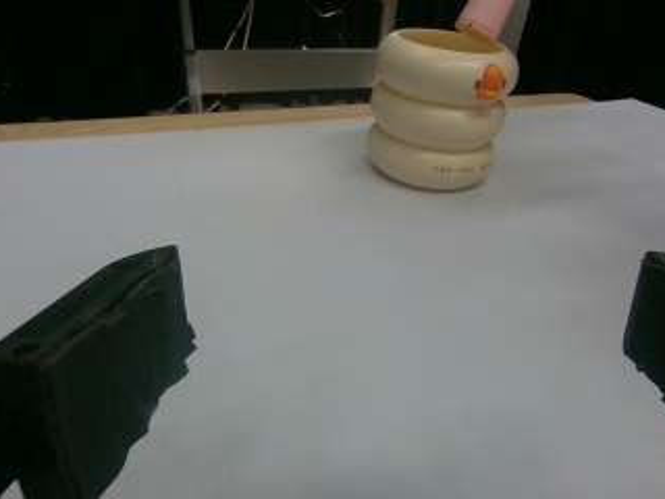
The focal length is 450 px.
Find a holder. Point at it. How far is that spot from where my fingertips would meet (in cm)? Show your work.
Where the fingertips would meet: at (402, 279), depth ≈ 11.4 cm
Holder: at (441, 109), depth ≈ 30.5 cm
Ahead = object depth − fingertip depth = 30.5 − 11.4 = 19.1 cm
Right of the fingertips ≈ 4.3 cm
Down from the fingertips ≈ -10.3 cm
Straight-line distance = √(ahead² + right² + down²) = √(19.1² + 4.3² + (-10.3)²) = 22.1 cm
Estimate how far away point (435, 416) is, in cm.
18.1
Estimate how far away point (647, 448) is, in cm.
17.8
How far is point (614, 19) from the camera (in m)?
1.098
